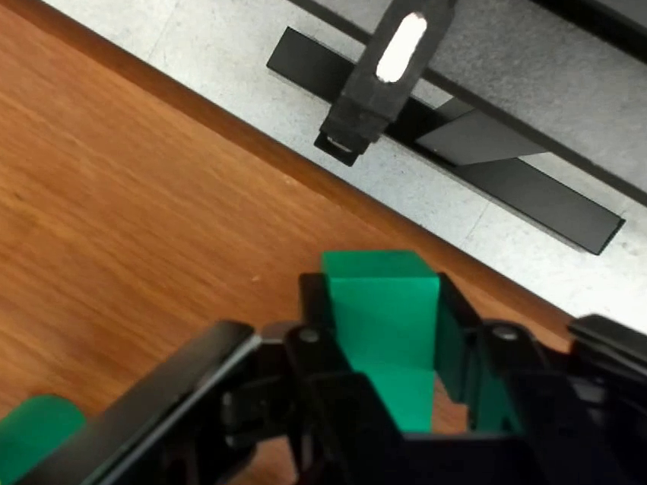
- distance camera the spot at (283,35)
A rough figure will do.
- 899 millimeters
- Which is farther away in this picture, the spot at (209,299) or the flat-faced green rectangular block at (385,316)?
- the spot at (209,299)
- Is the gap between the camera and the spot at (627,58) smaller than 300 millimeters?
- yes
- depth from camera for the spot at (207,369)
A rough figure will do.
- 109 millimeters
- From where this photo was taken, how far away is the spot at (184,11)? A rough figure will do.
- 919 millimeters
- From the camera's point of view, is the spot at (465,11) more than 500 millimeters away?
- no
